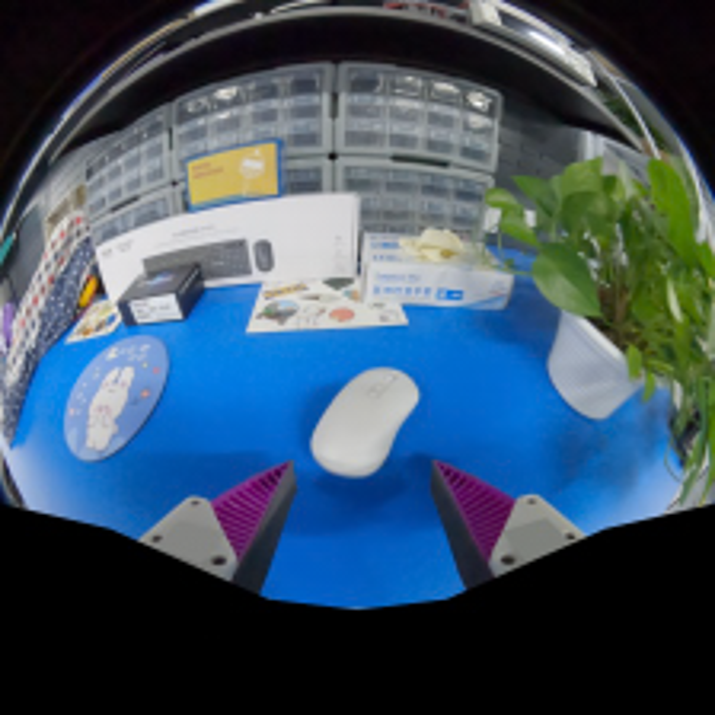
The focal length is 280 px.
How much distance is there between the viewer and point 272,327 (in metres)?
0.345

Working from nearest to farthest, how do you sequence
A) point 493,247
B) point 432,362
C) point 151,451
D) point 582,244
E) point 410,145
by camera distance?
point 582,244 → point 151,451 → point 432,362 → point 410,145 → point 493,247

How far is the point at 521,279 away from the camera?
0.489m

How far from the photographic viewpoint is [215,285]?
42.0cm

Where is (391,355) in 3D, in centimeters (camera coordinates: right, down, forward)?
(3.7, -0.1, 31.3)

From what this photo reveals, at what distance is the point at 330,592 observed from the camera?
0.139m

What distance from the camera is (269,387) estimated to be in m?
0.274

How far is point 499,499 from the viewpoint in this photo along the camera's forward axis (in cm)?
9.7

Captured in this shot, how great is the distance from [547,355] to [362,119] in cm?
44.1

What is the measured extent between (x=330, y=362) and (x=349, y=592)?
0.228 m

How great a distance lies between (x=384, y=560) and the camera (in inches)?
6.27

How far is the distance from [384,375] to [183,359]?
24.7 centimetres

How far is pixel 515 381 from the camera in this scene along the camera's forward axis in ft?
0.941

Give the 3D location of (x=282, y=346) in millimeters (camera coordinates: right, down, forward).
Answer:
(-89, -12, 320)

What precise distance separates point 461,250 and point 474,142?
0.698 feet

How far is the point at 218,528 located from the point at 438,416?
21.8 centimetres

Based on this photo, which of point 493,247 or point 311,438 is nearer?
point 311,438

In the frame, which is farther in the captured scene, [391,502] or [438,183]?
[438,183]

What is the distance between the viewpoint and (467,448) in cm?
22.8

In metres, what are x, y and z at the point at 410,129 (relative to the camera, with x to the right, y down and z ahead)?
(0.081, -0.356, 0.321)

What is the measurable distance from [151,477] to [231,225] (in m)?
0.352

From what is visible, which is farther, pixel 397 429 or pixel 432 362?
pixel 432 362

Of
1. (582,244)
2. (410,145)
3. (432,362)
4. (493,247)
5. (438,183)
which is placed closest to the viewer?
(582,244)
